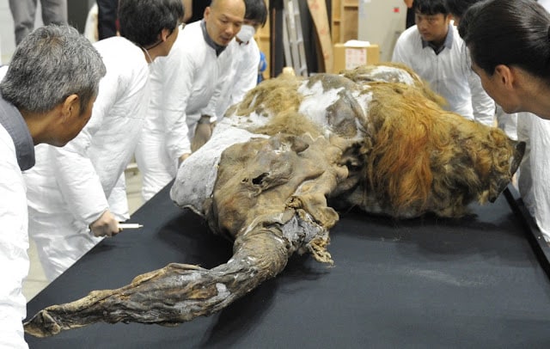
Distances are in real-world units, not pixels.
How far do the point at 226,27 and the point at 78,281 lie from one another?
1746 mm

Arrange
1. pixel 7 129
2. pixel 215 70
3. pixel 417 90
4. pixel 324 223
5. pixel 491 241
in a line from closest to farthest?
pixel 7 129 → pixel 324 223 → pixel 491 241 → pixel 417 90 → pixel 215 70

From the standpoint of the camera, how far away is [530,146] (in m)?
2.21

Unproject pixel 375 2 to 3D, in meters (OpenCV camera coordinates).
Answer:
(0.84, -1.45, 5.59)

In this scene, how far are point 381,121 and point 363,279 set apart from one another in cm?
64

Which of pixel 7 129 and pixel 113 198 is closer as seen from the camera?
pixel 7 129

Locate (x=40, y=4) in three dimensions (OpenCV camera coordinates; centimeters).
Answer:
(-127, -92, 359)

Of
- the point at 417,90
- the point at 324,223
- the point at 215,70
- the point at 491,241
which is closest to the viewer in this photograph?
the point at 324,223

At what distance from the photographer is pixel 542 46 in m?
1.40

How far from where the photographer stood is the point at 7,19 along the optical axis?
3.34 m

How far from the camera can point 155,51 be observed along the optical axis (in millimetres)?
2340

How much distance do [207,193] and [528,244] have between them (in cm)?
99

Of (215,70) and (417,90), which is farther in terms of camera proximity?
(215,70)

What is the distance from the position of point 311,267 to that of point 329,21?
17.6 feet

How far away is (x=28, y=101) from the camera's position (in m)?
1.31

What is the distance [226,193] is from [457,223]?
33.8 inches

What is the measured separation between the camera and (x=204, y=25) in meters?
3.27

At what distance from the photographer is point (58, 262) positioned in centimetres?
225

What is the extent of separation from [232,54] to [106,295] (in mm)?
2462

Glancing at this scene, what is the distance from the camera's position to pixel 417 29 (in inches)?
141

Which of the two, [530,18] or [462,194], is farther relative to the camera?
[462,194]

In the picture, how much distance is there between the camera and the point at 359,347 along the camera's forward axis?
1402mm

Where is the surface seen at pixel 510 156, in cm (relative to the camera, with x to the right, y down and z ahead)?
(77, -6, 217)
